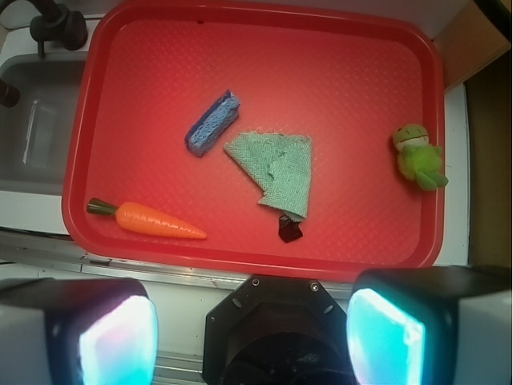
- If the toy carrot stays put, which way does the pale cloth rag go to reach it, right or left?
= left
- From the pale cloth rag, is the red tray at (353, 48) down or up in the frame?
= up
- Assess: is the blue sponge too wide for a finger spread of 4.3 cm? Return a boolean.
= False
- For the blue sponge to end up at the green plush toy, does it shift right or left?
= right
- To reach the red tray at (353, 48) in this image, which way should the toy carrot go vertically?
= up
